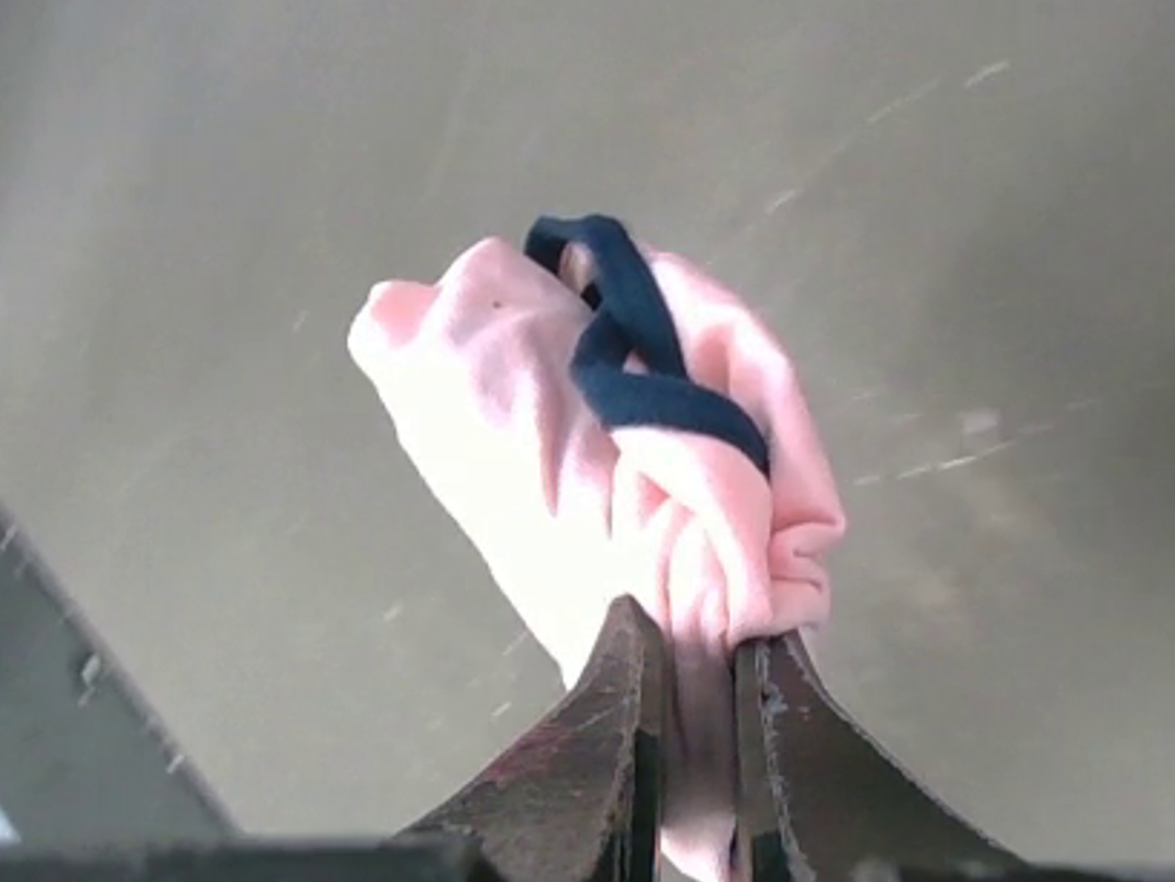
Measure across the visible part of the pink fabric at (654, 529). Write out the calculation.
Physical span ≈ 4.4 cm
Endpoints: (524, 614), (814, 427)
Apparent span = √((814 − 524)² + (614 − 427)²) = 345 px
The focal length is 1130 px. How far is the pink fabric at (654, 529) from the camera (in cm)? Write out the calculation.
Depth = focal length × physical span ÷ apparent span = 1130 × 4.4 ÷ 345 = 14.4 cm
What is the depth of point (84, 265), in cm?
47.4
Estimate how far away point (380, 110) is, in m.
0.379
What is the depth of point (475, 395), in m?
0.150
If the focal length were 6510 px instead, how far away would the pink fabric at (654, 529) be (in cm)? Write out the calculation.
Depth = focal length × physical span ÷ apparent span = 6510 × 4.4 ÷ 345 = 83.0 cm
